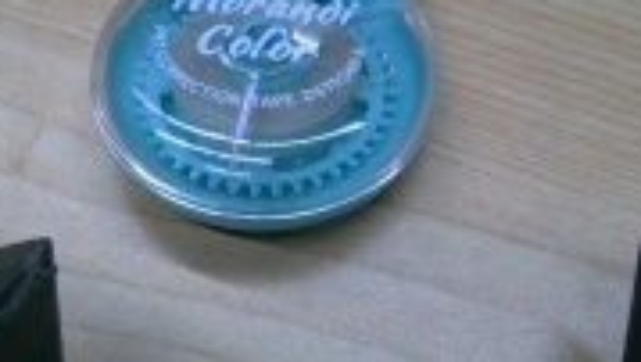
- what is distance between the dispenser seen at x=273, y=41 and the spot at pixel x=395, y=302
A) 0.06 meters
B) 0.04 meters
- B
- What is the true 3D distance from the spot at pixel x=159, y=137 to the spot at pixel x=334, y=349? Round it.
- 0.04 meters
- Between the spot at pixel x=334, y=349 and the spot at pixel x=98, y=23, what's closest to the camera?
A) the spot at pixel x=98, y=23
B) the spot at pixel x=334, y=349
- B
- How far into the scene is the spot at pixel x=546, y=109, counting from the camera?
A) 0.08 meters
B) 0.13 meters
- B
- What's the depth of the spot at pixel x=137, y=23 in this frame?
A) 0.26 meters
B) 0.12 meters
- B
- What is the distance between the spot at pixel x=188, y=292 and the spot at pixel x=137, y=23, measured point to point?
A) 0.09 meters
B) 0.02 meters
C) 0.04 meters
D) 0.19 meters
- C
